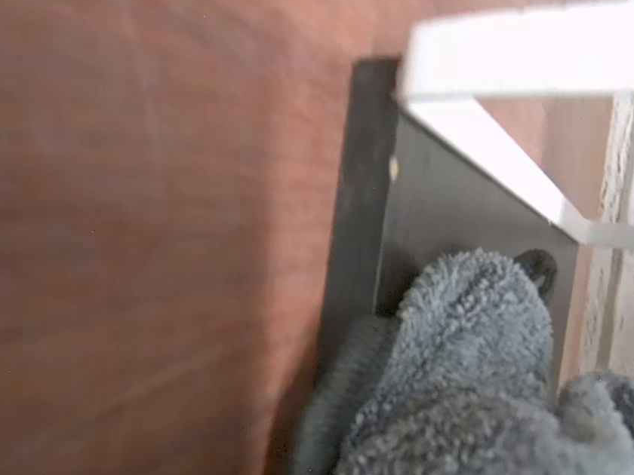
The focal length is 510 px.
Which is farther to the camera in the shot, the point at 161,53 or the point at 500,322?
the point at 500,322

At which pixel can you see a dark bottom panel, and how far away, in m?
(413, 197), 0.089 m

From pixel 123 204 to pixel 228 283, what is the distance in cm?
1.6

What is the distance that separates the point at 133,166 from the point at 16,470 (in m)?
0.029

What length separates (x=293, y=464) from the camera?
7.0cm

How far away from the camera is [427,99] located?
0.268ft

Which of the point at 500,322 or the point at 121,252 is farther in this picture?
the point at 500,322

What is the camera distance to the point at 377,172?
0.082 meters

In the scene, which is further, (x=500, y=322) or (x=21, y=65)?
(x=500, y=322)

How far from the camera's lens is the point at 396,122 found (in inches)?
3.26

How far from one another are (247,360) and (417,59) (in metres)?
0.049

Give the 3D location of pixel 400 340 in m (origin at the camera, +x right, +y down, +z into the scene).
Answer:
(0.013, 0.014, 0.073)

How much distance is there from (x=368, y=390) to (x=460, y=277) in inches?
0.95

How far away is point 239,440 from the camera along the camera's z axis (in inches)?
2.77

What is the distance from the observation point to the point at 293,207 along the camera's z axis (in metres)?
0.075

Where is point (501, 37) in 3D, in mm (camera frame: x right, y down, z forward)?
(28, -27, 75)

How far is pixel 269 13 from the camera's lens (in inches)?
2.68

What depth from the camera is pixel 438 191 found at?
0.096 meters
